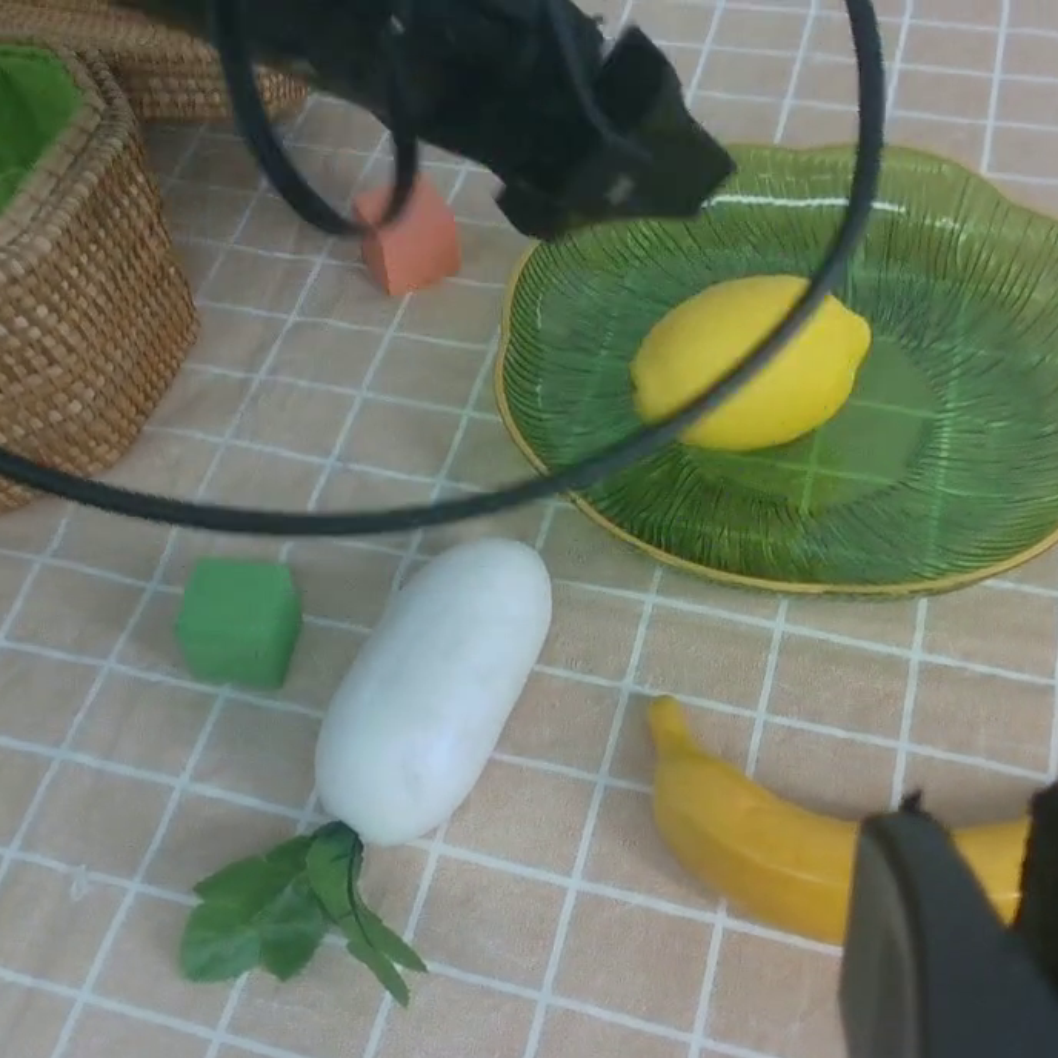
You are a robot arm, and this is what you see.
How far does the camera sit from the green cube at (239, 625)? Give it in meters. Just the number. 0.497
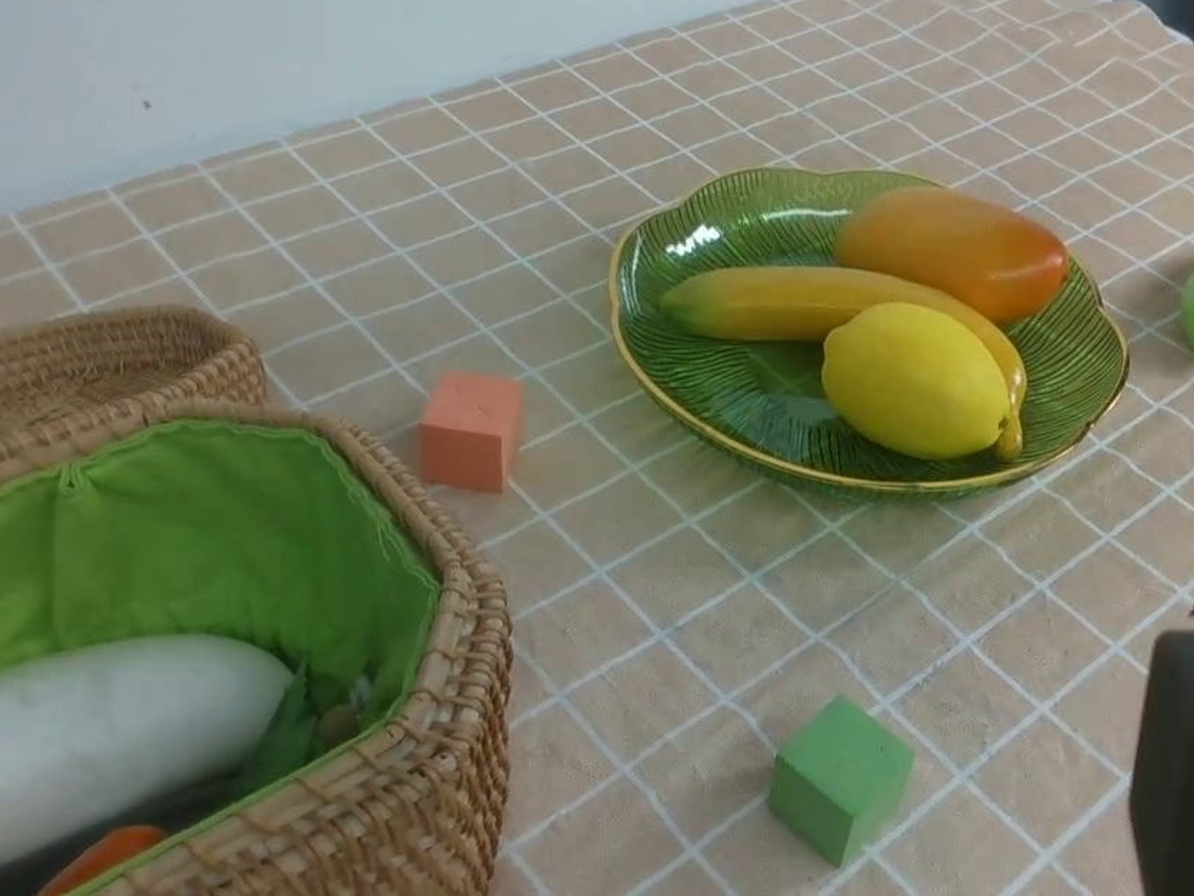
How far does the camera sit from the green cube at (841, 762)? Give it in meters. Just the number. 0.445
